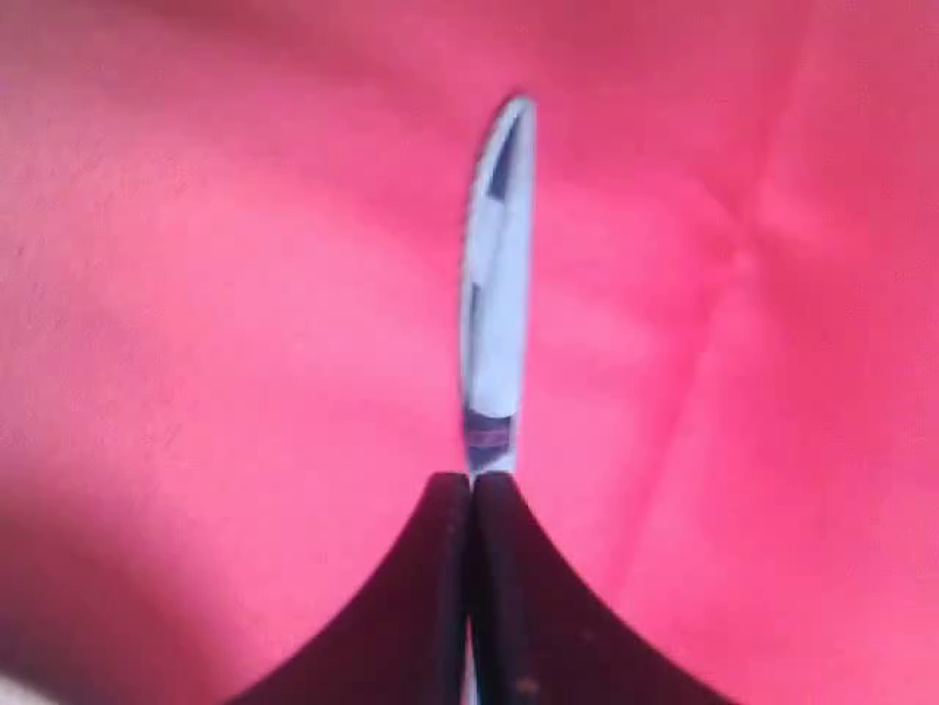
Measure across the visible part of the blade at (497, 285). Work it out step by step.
True size: about 1.6 cm
Edges: (463, 283), (527, 287)
Size in pixels = sqrt((527 - 463)^2 + (287 - 283)^2) = 64 px
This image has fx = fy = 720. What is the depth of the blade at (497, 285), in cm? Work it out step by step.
Distance from the camera = focal length * true size / size in pixels = 720 * 1.6 / 64 = 18.0 cm
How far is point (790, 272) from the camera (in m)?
0.197
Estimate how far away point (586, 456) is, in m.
0.187
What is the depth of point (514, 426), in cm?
18.3
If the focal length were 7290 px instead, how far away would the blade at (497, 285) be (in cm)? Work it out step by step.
Distance from the camera = focal length * true size / size in pixels = 7290 * 1.6 / 64 = 182.2 cm
